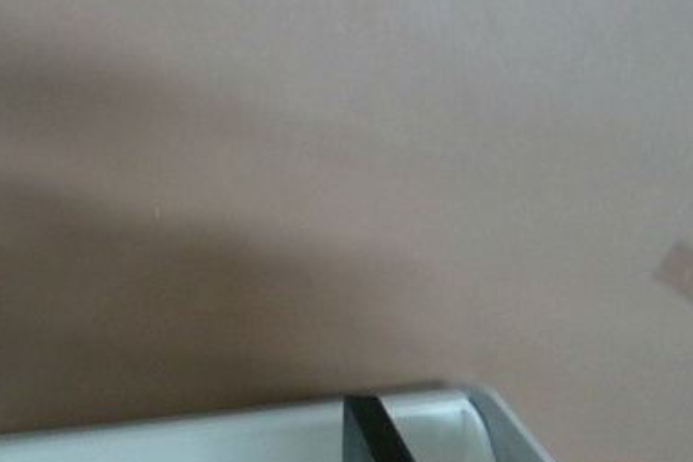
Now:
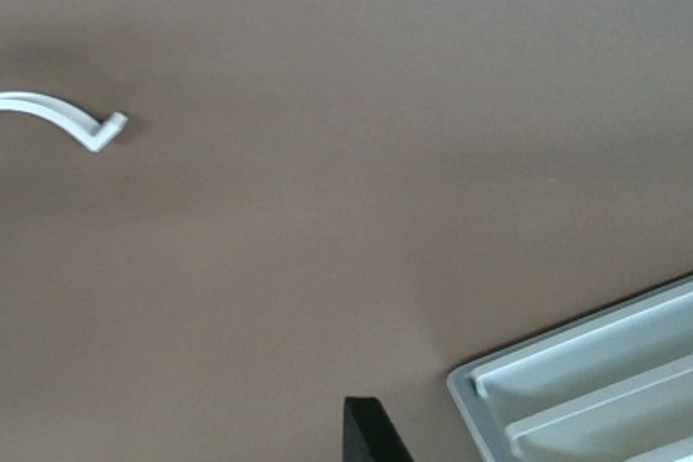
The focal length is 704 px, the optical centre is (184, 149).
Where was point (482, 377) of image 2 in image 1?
out of view
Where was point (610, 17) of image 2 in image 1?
[274, 7]
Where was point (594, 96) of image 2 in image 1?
[231, 112]
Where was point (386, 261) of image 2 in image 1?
out of view
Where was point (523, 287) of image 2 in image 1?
[86, 350]
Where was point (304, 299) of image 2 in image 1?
out of view
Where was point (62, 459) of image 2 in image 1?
out of view
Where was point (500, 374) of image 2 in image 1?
[13, 460]
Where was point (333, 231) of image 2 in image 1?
out of view
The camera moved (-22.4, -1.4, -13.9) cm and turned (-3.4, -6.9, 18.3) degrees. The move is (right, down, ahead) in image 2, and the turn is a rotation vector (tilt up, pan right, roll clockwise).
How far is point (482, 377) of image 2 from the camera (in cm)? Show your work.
In image 1: out of view, so can't triangulate
Estimated depth ≈ 50.8 cm
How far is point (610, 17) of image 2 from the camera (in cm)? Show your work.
In image 1: (274, 7)
Lens distortion: small
Corrected for the turn = (274, 7) rotated by (3.4, 6.9, -18.3) degrees = (304, -75)
Shift in x = 304 - 610 = -306 px
Pixels from centre = 304 - 184 = 120 px
Depth = (focal length × move right - pixels from centre × move ahead) / shift = (704 × (-22.4) - 120 × (-13.9)) / (-306) = (-15769.6 - (-1668)) / (-306) = -14101.6 / (-306) = 46.1 cm
